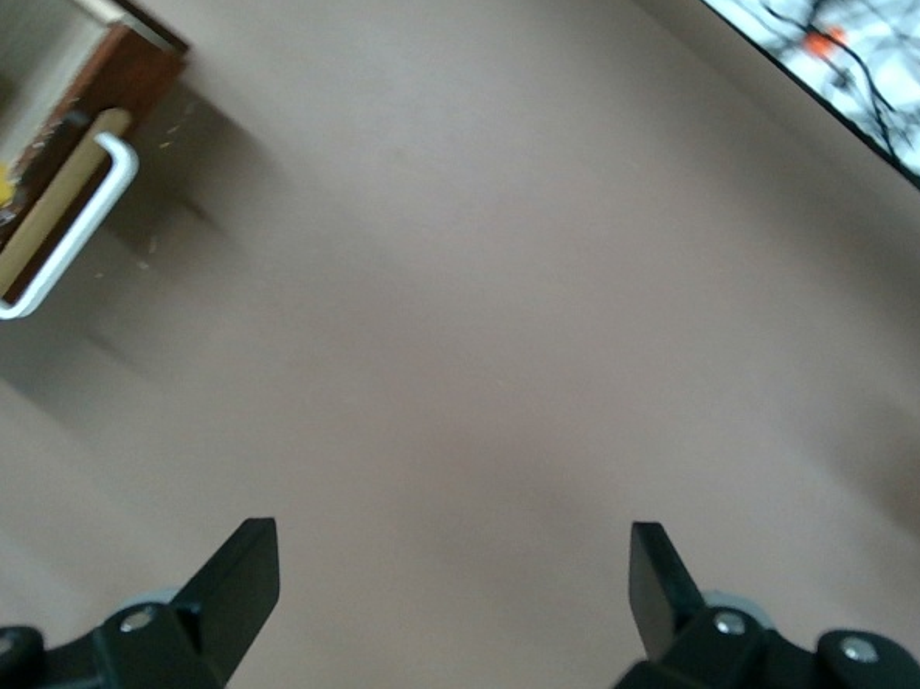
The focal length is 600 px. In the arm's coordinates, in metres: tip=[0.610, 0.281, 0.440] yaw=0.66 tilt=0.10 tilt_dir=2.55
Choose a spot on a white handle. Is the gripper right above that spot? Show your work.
White handle: at (121, 173)
Spot straight below the gripper: (499, 368)
Gap right in the image ≈ -0.281 m
Gap up in the image ≈ 0.168 m
Image right, in the arm's axes = (cos(yaw), sin(yaw)) = (cos(0.66), sin(0.66)) = (0.790, 0.613)
Image up, in the arm's axes = (-sin(yaw), cos(yaw)) = (-0.613, 0.790)
Move = gap right · image right + gap up · image up = -0.281 · (0.790, 0.613) + 0.168 · (-0.613, 0.790) = (-0.325, -0.040) m
Goal = tip + move = (0.610, 0.281) + (-0.325, -0.040) = (0.285, 0.241) m
Length of the move = √((-0.325)² + (-0.040)²) = 0.327 m
Lined up (within 0.02 m)? 0.327 ≥ 0.02, so no
